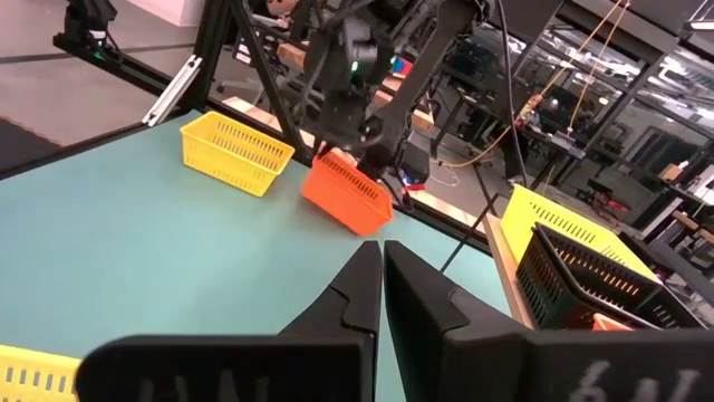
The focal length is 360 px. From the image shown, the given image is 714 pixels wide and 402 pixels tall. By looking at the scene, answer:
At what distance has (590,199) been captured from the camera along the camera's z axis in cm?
342.9

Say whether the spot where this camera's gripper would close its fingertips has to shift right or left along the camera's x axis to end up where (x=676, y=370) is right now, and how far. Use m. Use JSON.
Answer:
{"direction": "right", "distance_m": 0.021}

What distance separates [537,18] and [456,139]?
1.264 meters

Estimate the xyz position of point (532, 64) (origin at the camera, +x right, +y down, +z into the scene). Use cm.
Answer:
(160.9, -122.7, 329.4)

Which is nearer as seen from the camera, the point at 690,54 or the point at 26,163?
the point at 26,163

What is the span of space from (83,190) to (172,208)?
0.303 ft

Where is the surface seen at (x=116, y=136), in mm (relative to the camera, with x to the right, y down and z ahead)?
(-340, -87, 508)

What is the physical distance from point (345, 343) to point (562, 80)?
389.4cm

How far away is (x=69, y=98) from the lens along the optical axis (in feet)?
5.527

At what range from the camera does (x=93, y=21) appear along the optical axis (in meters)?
0.626

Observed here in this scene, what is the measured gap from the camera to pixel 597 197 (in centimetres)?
340.8

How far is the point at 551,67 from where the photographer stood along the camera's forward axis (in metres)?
3.261

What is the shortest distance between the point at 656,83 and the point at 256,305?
409.9 cm

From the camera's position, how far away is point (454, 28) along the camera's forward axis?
57.9 centimetres

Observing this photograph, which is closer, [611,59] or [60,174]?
[60,174]

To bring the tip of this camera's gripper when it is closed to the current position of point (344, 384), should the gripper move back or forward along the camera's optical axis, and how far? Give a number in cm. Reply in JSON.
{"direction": "back", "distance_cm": 7.3}

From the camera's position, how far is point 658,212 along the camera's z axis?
10.521 ft

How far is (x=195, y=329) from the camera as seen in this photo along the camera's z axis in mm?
324

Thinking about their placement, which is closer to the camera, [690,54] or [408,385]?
[408,385]

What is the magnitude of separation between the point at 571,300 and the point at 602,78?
149.08 inches

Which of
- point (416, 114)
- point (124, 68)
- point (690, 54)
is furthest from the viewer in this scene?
point (690, 54)

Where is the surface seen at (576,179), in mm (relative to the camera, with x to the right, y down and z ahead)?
(2093, -183, 3435)

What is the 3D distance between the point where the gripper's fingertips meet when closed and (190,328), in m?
0.284

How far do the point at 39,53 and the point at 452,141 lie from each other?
3.090 metres

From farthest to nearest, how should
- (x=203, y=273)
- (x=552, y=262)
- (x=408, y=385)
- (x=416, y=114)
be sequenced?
(x=416, y=114), (x=203, y=273), (x=552, y=262), (x=408, y=385)

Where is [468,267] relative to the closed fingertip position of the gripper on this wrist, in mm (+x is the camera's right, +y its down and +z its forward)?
(184, 102, 524)

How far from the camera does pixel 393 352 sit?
0.404 m
